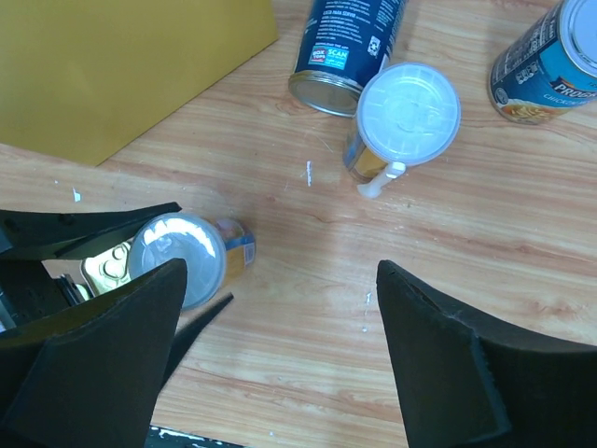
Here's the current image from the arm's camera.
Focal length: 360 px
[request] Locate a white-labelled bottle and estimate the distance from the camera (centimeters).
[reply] No white-labelled bottle in this image.
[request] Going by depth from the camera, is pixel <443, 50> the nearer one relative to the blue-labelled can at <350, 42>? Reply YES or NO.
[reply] NO.
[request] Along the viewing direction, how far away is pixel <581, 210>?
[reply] Approx. 36.4 cm.
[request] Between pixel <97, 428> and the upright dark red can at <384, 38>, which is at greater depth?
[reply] Not in frame.
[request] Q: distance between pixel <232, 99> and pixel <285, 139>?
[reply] Approx. 7.1 cm.
